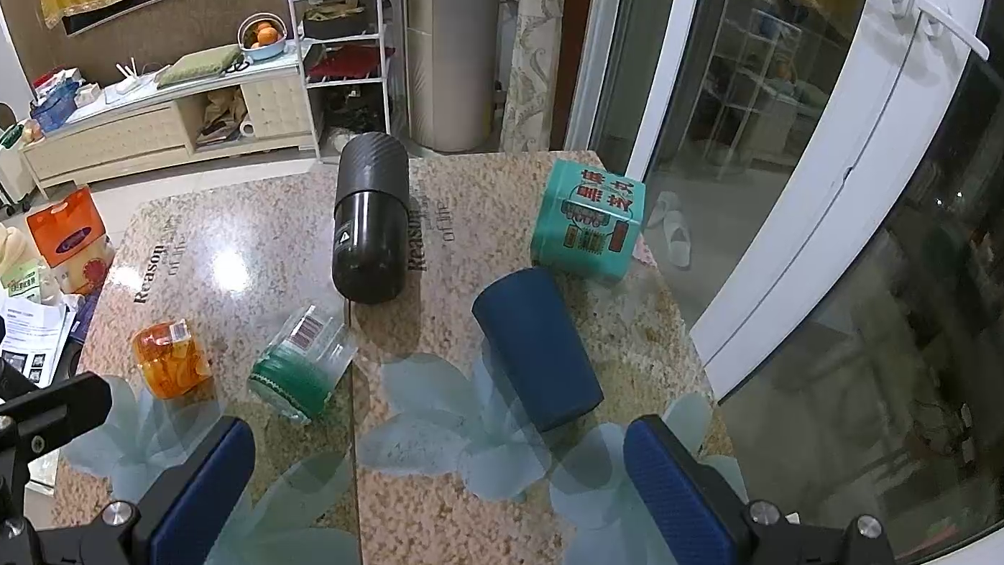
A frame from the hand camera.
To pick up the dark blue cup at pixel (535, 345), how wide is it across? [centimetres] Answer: ~6.3 centimetres
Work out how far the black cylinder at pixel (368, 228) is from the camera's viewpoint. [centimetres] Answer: ~38.3 centimetres
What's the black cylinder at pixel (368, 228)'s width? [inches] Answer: ~2.8 inches
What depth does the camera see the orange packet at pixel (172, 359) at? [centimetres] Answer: ~31.9 centimetres
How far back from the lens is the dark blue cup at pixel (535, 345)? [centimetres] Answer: ~32.4 centimetres
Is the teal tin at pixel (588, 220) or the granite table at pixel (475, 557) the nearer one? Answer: the granite table
